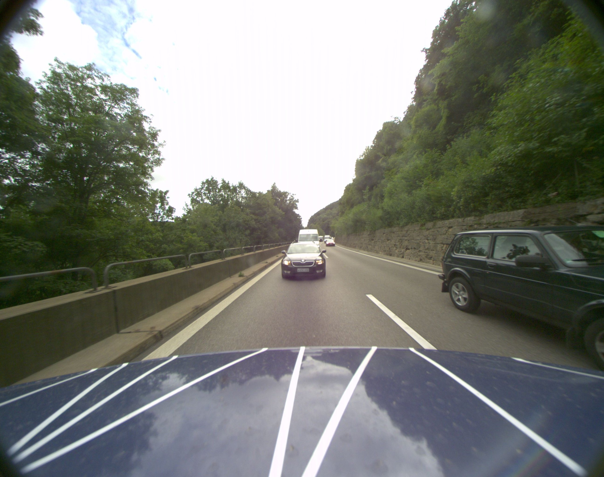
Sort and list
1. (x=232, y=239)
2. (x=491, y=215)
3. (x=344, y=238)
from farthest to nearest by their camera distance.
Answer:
(x=344, y=238) → (x=232, y=239) → (x=491, y=215)

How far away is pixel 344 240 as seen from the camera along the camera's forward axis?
139 ft

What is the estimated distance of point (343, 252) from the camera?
24059mm

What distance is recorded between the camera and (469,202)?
30.2ft

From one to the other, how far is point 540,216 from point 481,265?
4.17 metres

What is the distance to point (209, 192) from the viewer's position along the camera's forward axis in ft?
119

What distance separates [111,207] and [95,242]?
7.33 ft

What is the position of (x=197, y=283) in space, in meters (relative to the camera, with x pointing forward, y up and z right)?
(6.01, -1.20, -2.98)

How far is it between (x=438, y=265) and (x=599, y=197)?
4.16 metres

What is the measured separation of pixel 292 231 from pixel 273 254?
51.8 metres

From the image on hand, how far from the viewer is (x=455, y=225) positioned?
378 inches

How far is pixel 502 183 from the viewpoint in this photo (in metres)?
7.20

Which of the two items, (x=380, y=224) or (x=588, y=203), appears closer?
(x=588, y=203)

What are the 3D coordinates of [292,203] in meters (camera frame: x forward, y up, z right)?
(58.47, 10.30, -2.94)

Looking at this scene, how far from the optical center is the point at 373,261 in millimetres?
14088

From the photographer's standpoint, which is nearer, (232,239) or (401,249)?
(401,249)

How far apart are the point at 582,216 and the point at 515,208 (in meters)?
2.11

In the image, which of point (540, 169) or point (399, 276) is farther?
point (399, 276)

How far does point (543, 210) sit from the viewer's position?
6.13 m

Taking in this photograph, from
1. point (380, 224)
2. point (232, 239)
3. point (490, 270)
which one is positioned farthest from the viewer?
point (232, 239)

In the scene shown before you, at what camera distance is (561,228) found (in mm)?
5556

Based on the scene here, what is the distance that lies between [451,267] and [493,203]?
223 inches

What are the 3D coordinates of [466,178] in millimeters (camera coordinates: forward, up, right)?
(8741, 2562, 6737)
